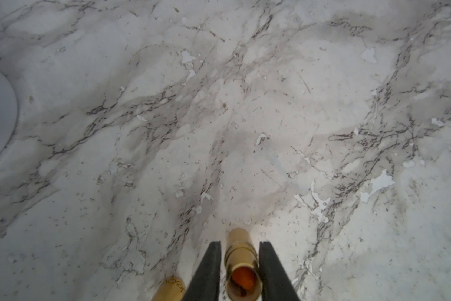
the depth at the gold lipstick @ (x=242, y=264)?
Approx. 3.1 inches.
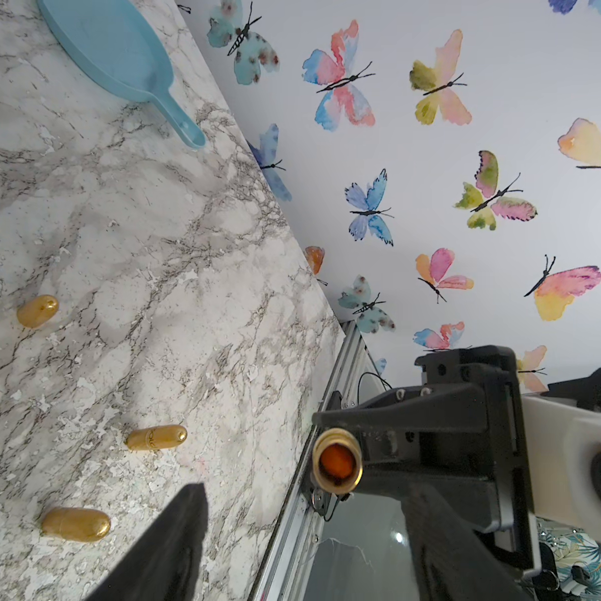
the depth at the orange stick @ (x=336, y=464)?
Approx. 5.0 inches.
